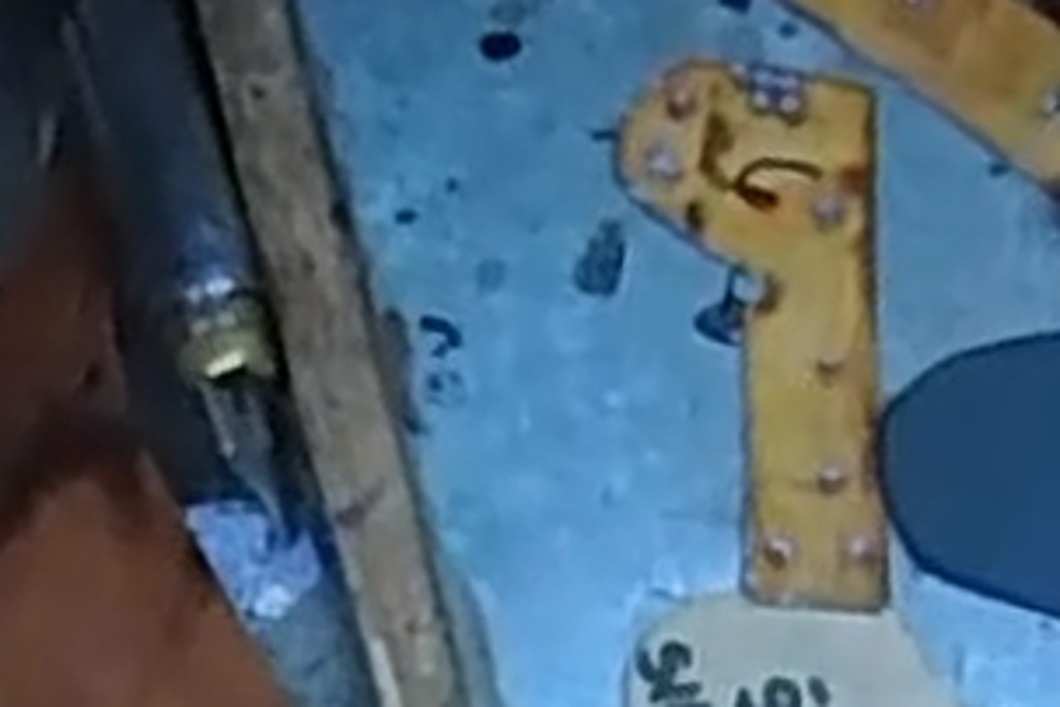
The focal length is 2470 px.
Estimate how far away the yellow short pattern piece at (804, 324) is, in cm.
48.4
